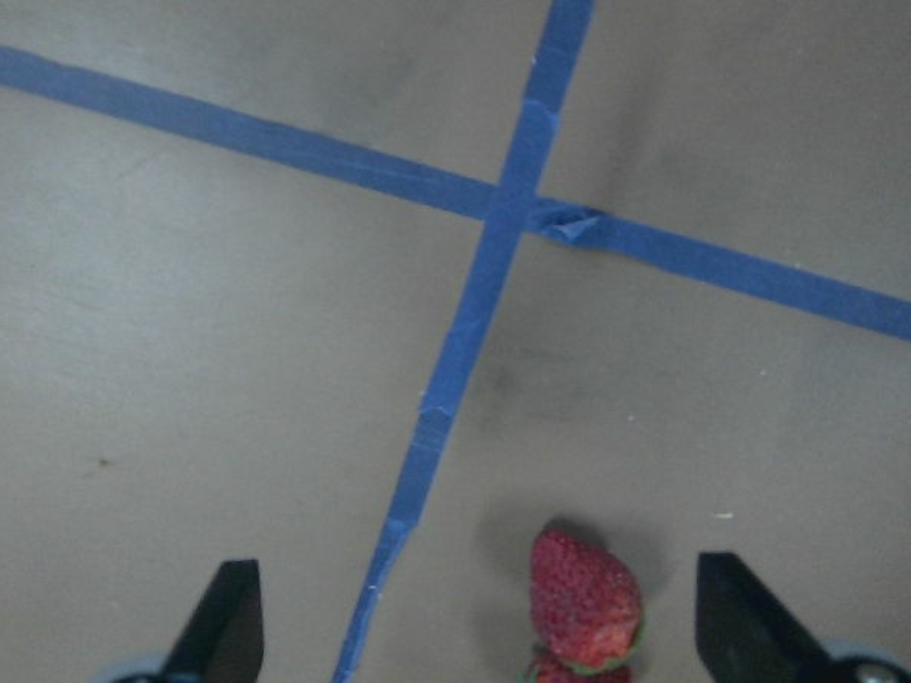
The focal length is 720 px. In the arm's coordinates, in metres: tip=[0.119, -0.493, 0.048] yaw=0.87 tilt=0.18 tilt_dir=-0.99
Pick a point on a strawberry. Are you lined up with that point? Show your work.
Strawberry: pixel (583, 591)
Spot straight below the gripper: (472, 461)
Error right in the image ~ 0.030 m
Error up in the image ~ -0.028 m
Image right, in the arm's axes = (cos(yaw), sin(yaw)) = (cos(0.87), sin(0.87)) = (0.645, 0.764)
Image up, in the arm's axes = (-sin(yaw), cos(yaw)) = (-0.764, 0.645)
Move = error right * image right + error up * image up = 0.030 * (0.645, 0.764) + (-0.028) * (-0.764, 0.645) = (0.041, 0.005) m
Target = tip + move = (0.119, -0.493) + (0.041, 0.005) = (0.160, -0.488) m
Distance to move = sqrt(0.041**2 + 0.005**2) = 0.041 m
Lined up (within 0.02 m)? 0.041 >= 0.02, so no
